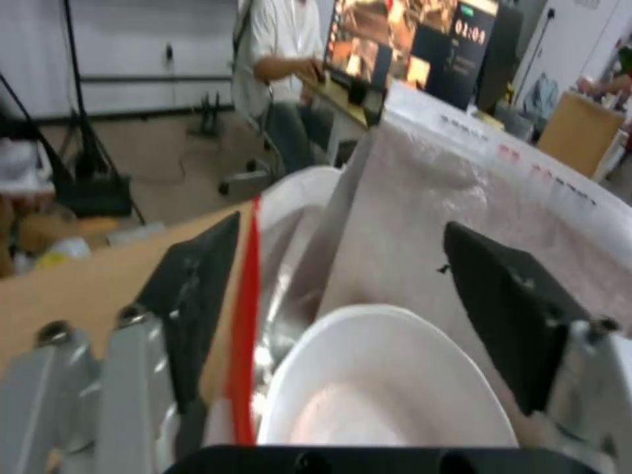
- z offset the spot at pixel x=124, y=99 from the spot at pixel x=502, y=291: 2.28 m
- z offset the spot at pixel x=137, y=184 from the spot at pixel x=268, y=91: 0.27 m
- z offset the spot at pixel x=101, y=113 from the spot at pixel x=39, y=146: 0.70 m
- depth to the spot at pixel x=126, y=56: 2.28 m
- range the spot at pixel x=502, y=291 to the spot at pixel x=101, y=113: 2.83 m
